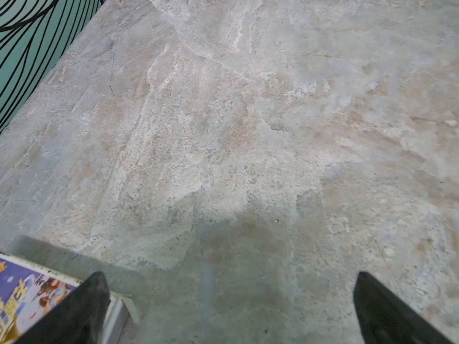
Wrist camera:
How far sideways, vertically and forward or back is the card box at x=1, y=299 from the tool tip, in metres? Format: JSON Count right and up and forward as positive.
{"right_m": -0.125, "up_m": -0.050, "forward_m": 0.028}
